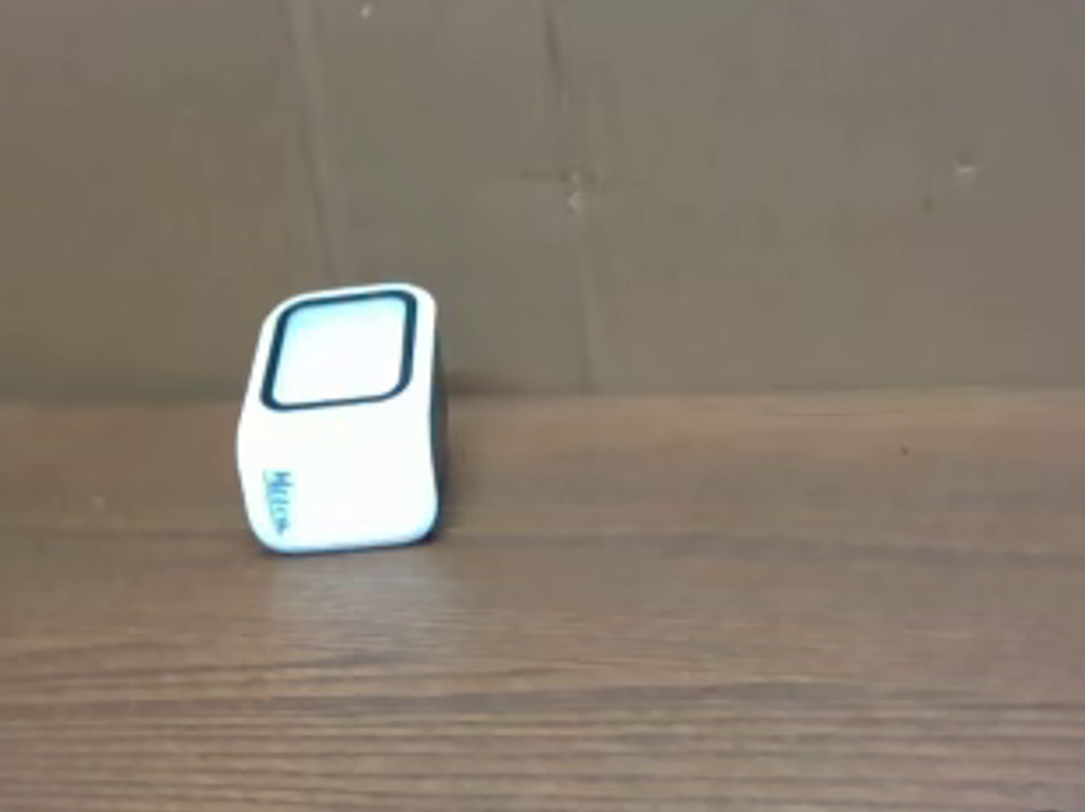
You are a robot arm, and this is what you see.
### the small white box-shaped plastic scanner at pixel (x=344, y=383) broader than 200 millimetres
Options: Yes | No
No

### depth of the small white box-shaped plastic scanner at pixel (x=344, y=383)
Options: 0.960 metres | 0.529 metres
0.529 metres

